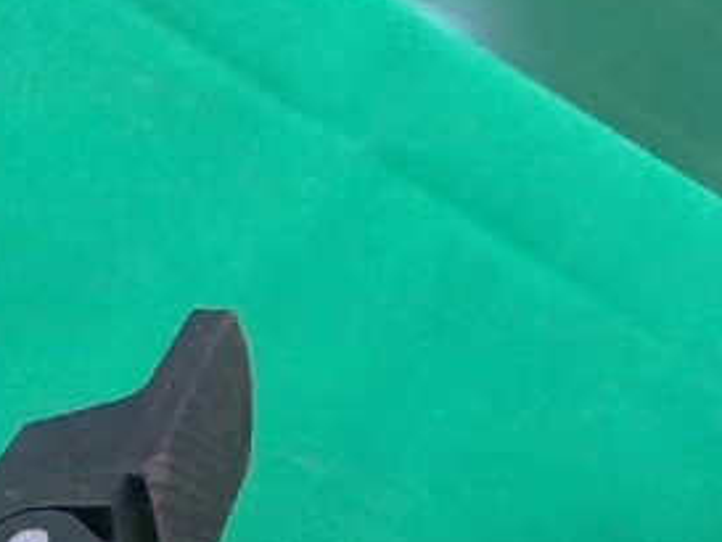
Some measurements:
Question: What distance separates pixel (678, 241) from the camera (millimeters)?
Answer: 470mm

Question: farther from camera: pixel (493, 379) than pixel (9, 146)?
Answer: no

Question: Quick one: depth of pixel (382, 294) (millimeters)?
Answer: 495mm

Question: Estimate the distance from the camera to pixel (517, 461). Report lengths in millimeters.
Answer: 455mm

Question: i need the depth for pixel (347, 228)
Report lengths in millimeters.
Answer: 510mm

Question: is the camera less than 230mm away from pixel (567, 490)
Answer: no

